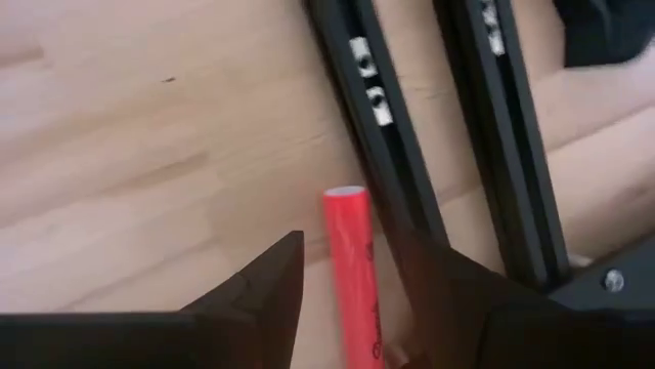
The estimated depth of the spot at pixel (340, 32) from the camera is 121 mm.
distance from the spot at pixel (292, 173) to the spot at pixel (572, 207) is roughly 153 mm
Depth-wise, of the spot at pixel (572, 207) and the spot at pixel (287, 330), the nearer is the spot at pixel (287, 330).
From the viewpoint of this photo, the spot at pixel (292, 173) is 144 mm away.
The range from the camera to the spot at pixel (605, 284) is 155 mm.
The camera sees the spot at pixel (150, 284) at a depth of 137 mm.
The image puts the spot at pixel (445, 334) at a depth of 77 mm.
